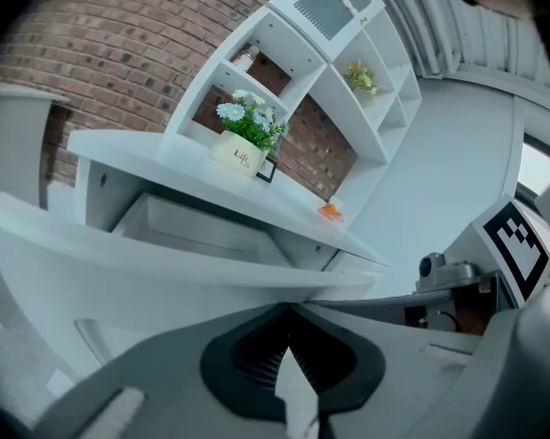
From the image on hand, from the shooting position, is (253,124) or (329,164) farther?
(329,164)

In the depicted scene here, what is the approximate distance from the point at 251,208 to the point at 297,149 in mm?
831

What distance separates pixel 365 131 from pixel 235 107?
2.344ft

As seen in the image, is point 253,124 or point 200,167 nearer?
point 200,167

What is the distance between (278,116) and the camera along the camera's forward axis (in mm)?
482

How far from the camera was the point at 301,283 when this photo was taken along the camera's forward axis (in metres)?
0.110

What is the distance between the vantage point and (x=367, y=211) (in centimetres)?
109.7

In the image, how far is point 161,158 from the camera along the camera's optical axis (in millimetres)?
126

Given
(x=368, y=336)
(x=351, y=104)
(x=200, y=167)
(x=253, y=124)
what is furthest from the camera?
(x=351, y=104)

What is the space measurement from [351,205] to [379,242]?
38.9 centimetres

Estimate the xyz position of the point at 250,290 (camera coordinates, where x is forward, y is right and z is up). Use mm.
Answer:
(95, -17, -47)

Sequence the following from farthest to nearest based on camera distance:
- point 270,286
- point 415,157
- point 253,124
point 415,157 > point 253,124 > point 270,286

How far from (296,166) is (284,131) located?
0.586 meters

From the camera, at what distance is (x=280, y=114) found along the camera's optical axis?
46.8 centimetres

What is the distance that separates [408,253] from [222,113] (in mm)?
1241

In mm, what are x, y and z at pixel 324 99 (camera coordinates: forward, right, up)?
(625, 234, 602)

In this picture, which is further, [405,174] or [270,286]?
[405,174]

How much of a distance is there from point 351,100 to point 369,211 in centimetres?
85.1

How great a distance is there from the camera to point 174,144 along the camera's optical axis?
9.31 inches

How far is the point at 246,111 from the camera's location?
294 mm

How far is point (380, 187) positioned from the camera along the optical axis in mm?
1059

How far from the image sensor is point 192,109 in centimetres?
38.9

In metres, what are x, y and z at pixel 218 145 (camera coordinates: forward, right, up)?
(0.327, -0.132, 0.171)
